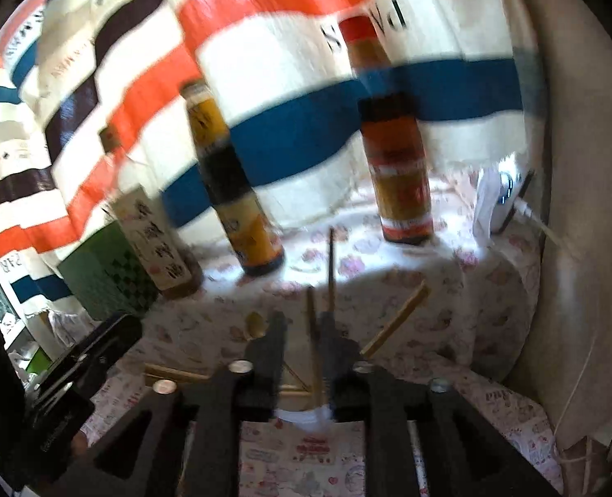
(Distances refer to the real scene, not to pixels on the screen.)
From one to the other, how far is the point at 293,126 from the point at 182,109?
0.508 ft

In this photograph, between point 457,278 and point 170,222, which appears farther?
point 170,222

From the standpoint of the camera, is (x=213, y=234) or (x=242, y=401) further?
(x=213, y=234)

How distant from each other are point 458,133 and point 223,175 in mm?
238

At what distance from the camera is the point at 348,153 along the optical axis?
8.88 inches

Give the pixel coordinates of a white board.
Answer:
(581, 223)

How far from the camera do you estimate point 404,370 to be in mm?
286

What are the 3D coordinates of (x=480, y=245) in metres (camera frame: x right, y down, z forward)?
(0.190, -0.005, 0.225)

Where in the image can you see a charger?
(495, 199)

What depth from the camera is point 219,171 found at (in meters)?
0.245

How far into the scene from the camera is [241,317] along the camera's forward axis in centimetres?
29.2

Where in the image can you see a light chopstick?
(313, 346)

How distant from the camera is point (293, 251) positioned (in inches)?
12.89

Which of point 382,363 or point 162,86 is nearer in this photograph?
point 162,86

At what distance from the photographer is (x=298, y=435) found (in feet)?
0.795

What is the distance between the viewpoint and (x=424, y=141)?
0.213m

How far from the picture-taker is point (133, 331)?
0.127m

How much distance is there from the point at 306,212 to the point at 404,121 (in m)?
0.133

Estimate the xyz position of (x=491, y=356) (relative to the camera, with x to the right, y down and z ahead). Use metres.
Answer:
(0.290, 0.166, 0.286)

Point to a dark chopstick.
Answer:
(331, 264)

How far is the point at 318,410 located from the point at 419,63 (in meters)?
0.315
